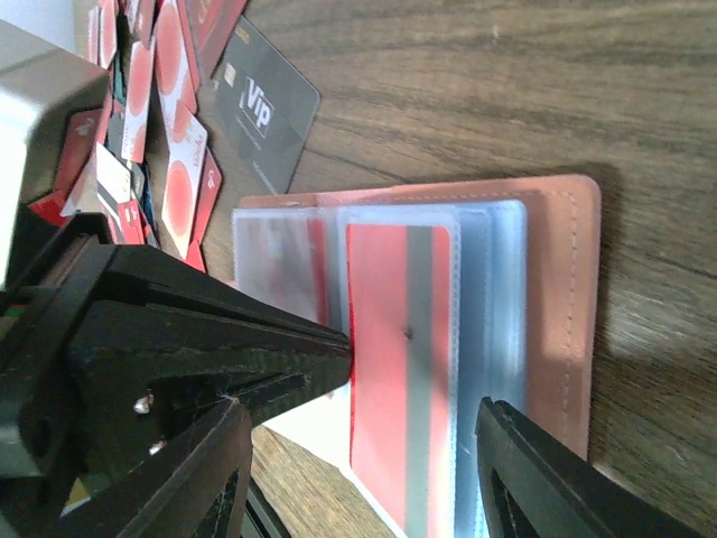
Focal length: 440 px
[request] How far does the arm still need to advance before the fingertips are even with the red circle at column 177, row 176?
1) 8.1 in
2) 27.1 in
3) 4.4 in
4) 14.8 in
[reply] 1
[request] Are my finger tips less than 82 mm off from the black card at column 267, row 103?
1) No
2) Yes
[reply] 1
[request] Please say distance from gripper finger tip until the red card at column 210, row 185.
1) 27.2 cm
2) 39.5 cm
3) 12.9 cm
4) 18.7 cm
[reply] 4
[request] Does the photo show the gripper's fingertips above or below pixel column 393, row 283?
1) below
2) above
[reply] 1
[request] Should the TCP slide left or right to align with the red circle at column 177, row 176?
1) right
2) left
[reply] 2
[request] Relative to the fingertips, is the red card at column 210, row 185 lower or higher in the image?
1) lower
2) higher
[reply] 2
